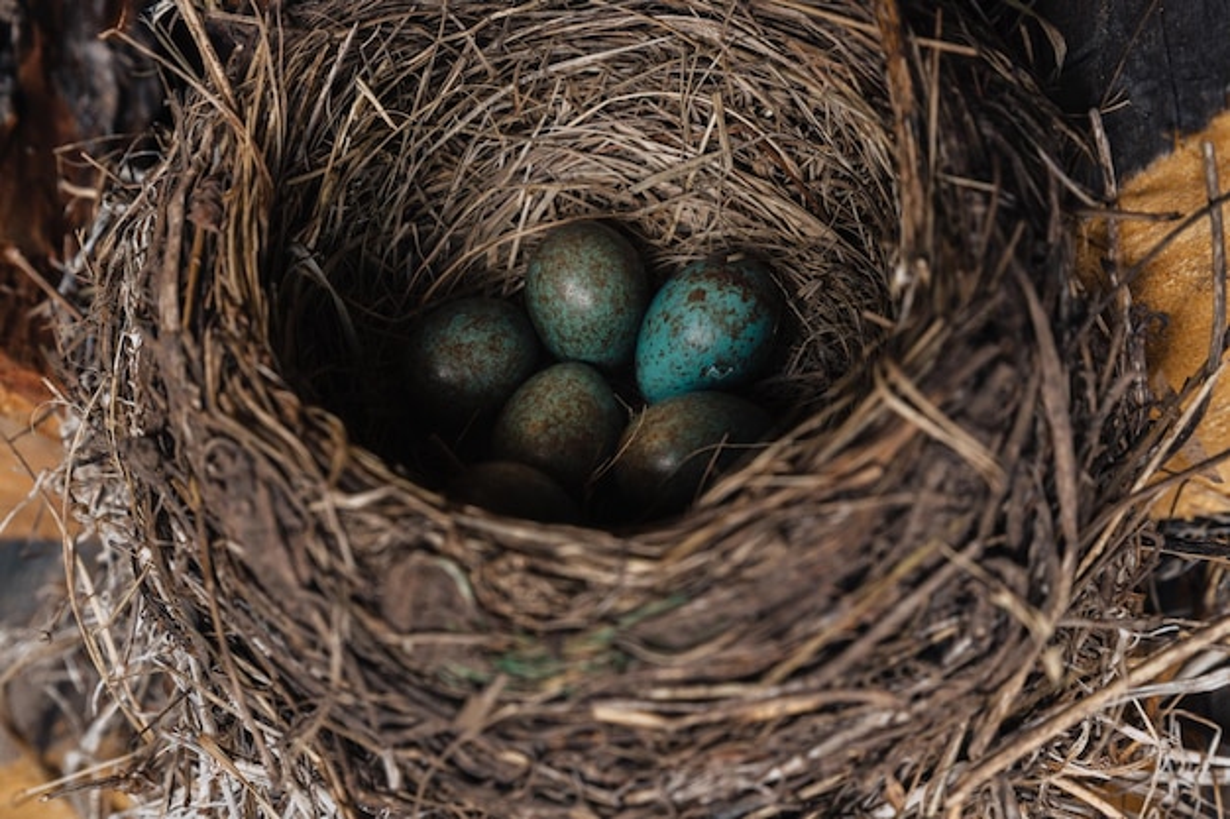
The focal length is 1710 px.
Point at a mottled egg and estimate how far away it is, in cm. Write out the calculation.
Pixel: (684, 446)
Opposite edges: (619, 488), (755, 405)
Apparent size = √((755 - 619)² + (488 - 405)²) = 159 px
True size ≈ 2.7 cm
Distance from the camera = focal length × true size / apparent size = 1710 × 2.7 / 159 = 29.0 cm
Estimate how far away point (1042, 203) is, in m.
0.263
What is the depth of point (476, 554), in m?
0.243
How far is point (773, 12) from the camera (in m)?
0.295
